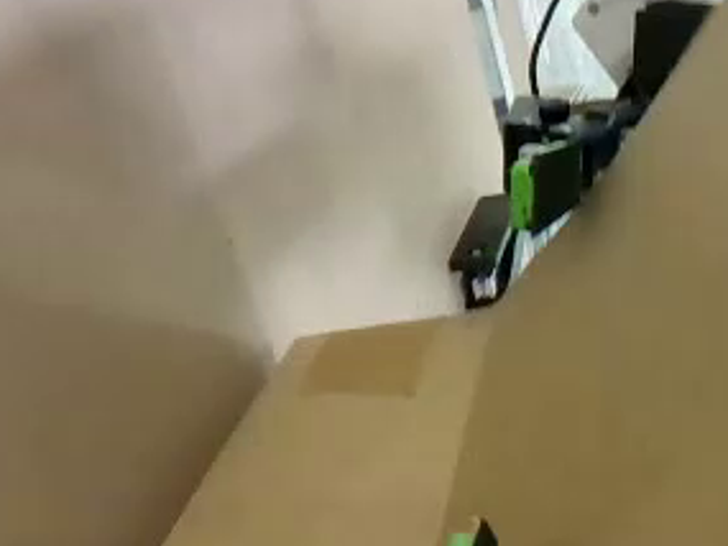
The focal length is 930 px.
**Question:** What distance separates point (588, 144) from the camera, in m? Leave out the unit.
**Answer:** 0.339

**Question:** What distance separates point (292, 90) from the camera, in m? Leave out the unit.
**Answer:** 0.429

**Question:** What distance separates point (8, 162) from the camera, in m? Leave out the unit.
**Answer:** 0.252

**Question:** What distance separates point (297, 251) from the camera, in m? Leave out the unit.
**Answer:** 0.409

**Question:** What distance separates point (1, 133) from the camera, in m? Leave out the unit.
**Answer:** 0.250

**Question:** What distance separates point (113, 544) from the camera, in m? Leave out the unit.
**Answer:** 0.265

